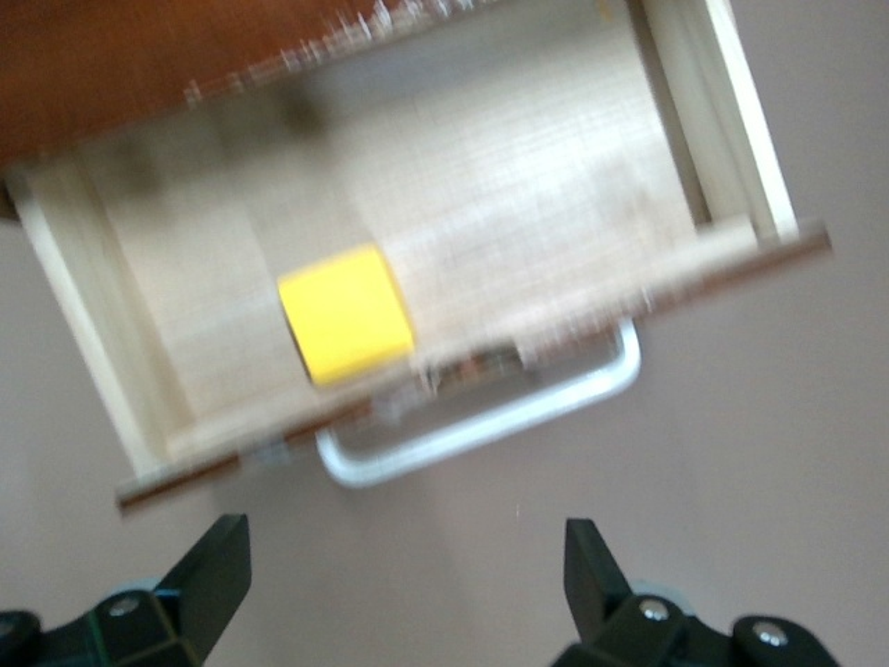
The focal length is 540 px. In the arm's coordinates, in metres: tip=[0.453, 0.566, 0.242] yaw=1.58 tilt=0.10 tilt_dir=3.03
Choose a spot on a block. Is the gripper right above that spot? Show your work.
Block: pixel (345, 313)
Going straight down, the gripper lands at: (421, 454)
Error right in the picture ~ -0.033 m
Error up in the picture ~ 0.068 m
Picture right, in the arm's axes = (cos(yaw), sin(yaw)) = (cos(1.58), sin(1.58)) = (-0.009, 1.000)
Picture up, in the arm's axes = (-sin(yaw), cos(yaw)) = (-1.000, -0.009)
Move = error right * picture right + error up * picture up = -0.033 * (-0.009, 1.000) + 0.068 * (-1.000, -0.009) = (-0.068, -0.034) m
New position = tip + move = (0.453, 0.566) + (-0.068, -0.034) = (0.385, 0.532) m
Distance to move = sqrt((-0.068)**2 + (-0.034)**2) = 0.076 m
Lined up (within 0.02 m)? 0.076 >= 0.02, so no
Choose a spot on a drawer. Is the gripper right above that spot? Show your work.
Drawer: pixel (556, 154)
Going straight down, the gripper lands at: (421, 454)
Error right in the picture ~ 0.073 m
Error up in the picture ~ 0.153 m
Picture right, in the arm's axes = (cos(yaw), sin(yaw)) = (cos(1.58), sin(1.58)) = (-0.009, 1.000)
Picture up, in the arm's axes = (-sin(yaw), cos(yaw)) = (-1.000, -0.009)
Move = error right * picture right + error up * picture up = 0.073 * (-0.009, 1.000) + 0.153 * (-1.000, -0.009) = (-0.154, 0.072) m
New position = tip + move = (0.453, 0.566) + (-0.154, 0.072) = (0.299, 0.638) m
Distance to move = sqrt((-0.154)**2 + 0.072**2) = 0.170 m
Lined up (within 0.02 m)? 0.170 >= 0.02, so no
